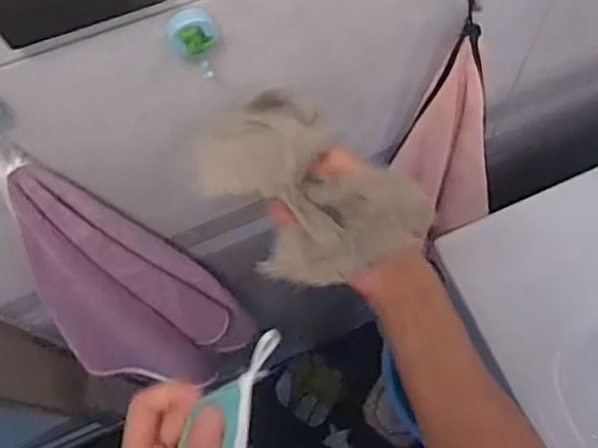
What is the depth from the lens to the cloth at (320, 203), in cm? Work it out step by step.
Edges: (251, 100), (367, 268)
Actual size across the view ≈ 14.4 cm
Size in pixels = √((367 - 251)² + (268 - 100)²) = 204 px
Focal length ≈ 640 px
Depth = focal length × actual size / size in pixels = 640 × 14.4 / 204 = 45.2 cm
